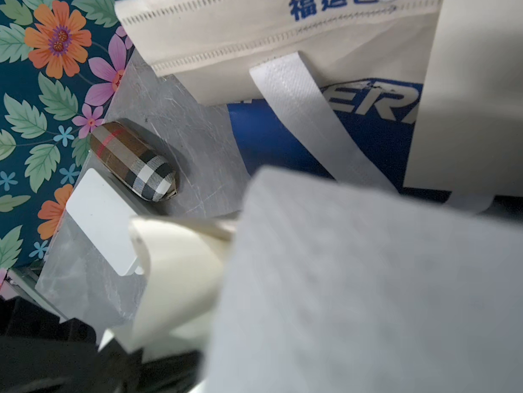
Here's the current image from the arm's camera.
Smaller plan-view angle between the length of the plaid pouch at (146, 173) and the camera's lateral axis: 35°
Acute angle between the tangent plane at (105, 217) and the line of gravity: 88°
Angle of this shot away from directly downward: 19°
